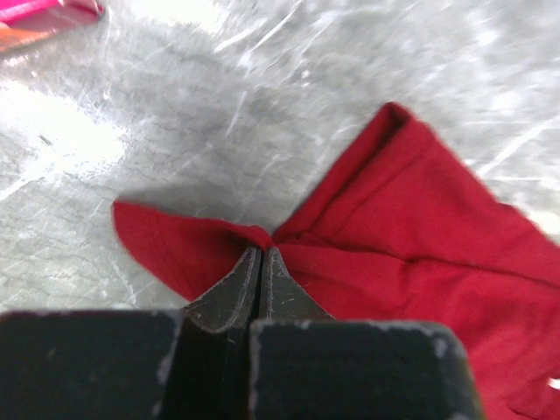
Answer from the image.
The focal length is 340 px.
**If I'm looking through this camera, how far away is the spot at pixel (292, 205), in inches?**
It's about 6.9 in away.

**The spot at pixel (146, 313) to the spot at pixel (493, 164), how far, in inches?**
Close to 8.7 in.

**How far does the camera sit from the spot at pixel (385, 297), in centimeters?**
19.9 cm, roughly.

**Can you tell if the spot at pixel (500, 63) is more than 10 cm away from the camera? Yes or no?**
yes

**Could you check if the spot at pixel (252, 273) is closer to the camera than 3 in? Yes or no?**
no

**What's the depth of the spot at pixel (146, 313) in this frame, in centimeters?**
Looks like 3.4 cm.

